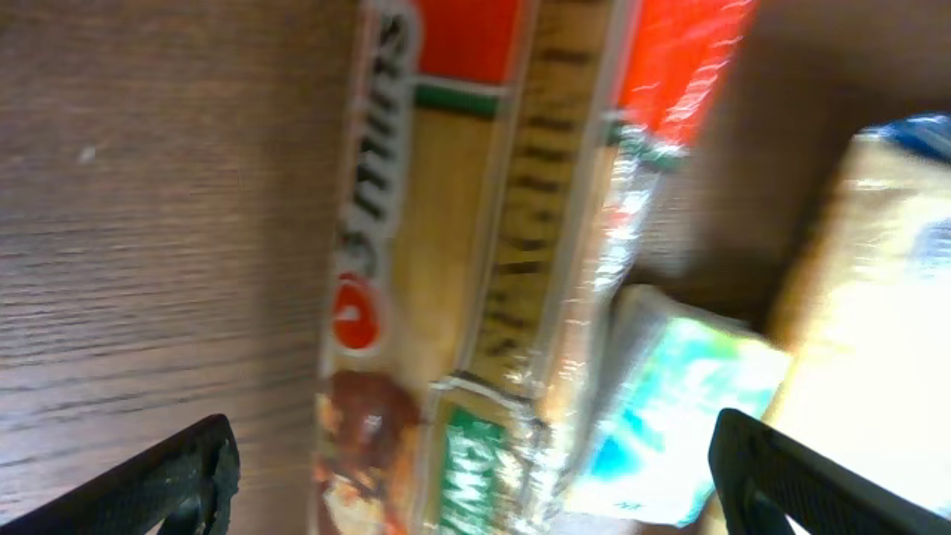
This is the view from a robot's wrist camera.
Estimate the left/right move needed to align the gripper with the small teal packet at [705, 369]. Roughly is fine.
right 7 cm
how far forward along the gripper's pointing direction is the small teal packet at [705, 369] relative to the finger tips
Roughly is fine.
5 cm
